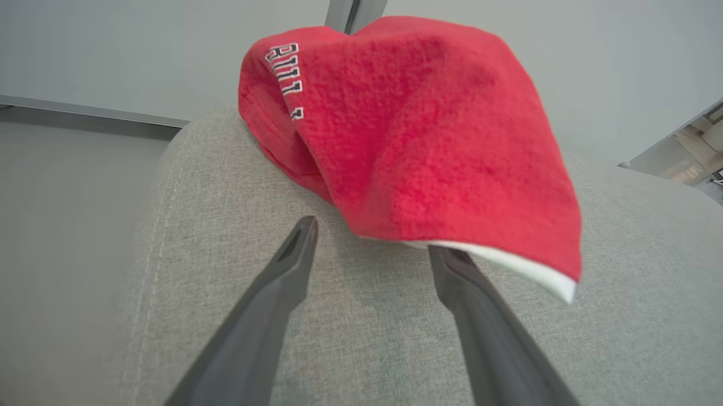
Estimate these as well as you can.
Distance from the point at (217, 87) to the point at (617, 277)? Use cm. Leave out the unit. 58.4
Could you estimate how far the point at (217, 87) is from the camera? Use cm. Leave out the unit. 47.4
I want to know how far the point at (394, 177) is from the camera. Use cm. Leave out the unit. 10.3
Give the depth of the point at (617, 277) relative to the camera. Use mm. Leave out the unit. 217
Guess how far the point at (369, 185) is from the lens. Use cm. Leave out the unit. 11.9
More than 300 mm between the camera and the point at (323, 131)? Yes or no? No.
